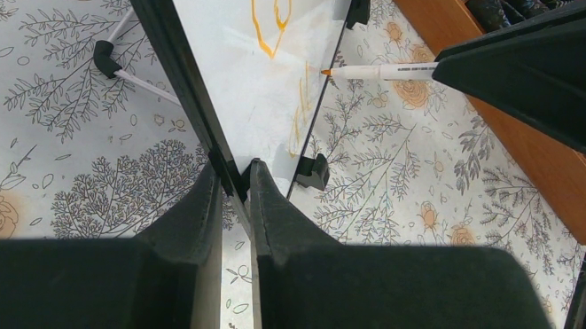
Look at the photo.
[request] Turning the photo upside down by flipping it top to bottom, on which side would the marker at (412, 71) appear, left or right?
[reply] Right
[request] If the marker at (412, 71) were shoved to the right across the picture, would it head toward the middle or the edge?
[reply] The edge
